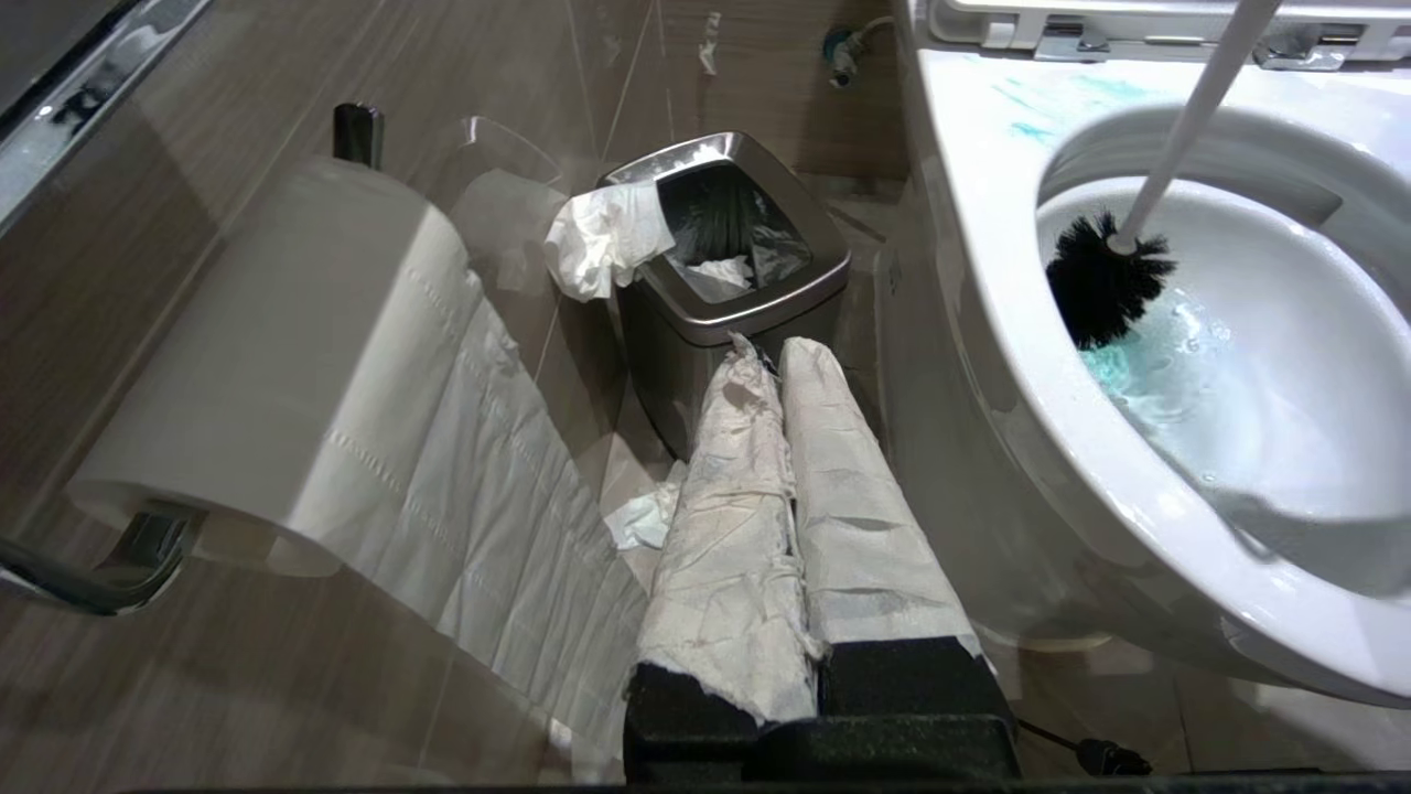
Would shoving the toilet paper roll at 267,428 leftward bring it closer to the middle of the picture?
No.
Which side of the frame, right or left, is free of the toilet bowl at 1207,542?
Left.
